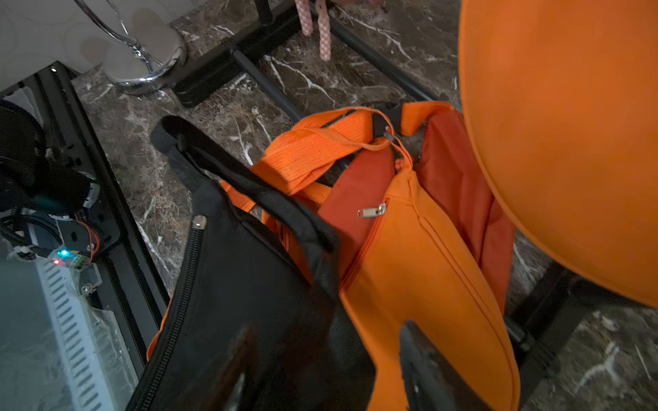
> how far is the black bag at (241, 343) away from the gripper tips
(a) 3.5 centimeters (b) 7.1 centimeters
(a) 3.5 centimeters
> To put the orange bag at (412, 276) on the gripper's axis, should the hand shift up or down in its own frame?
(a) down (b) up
(a) down
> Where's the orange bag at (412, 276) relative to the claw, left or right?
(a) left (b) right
(b) right
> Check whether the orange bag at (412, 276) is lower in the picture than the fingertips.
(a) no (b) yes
(a) no
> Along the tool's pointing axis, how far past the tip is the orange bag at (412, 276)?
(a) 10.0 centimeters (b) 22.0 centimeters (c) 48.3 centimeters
(a) 10.0 centimeters
